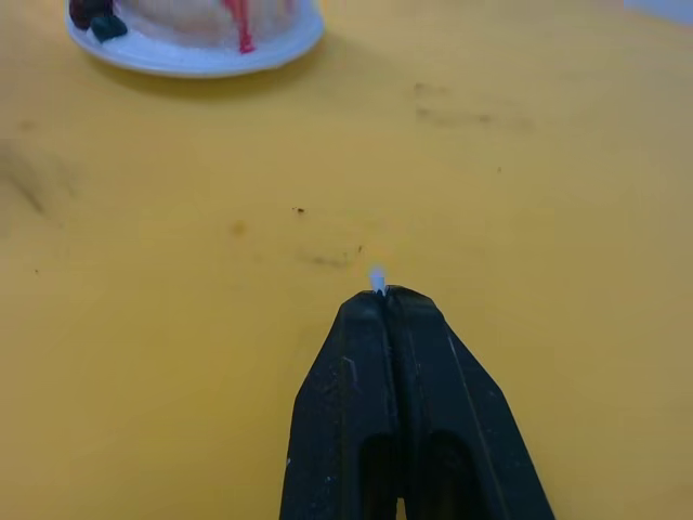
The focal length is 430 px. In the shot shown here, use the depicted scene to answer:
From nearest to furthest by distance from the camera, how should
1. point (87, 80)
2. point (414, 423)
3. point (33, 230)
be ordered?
point (414, 423) < point (33, 230) < point (87, 80)

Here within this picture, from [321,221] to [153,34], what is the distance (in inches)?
4.76

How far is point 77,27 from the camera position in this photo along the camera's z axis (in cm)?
19.0

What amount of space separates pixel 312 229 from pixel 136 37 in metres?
0.13

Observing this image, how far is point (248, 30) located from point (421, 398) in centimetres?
18.2

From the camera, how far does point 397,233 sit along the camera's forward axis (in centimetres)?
14.5

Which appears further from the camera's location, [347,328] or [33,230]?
[33,230]

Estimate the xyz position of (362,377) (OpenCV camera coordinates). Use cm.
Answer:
(0.3, 1.9, 6.6)

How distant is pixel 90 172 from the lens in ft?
0.48

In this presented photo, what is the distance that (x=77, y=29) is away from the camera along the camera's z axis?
0.19m

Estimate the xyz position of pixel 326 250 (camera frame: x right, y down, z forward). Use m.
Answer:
(-0.006, -0.002, 0.137)

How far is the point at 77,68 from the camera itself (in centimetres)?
19.0

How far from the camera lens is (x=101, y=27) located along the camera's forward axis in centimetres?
18.3

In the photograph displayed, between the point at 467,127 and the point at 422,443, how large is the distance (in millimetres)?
166

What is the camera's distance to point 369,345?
2.81 inches

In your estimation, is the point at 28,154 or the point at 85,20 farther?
the point at 85,20

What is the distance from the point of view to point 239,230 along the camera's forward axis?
13.8 centimetres

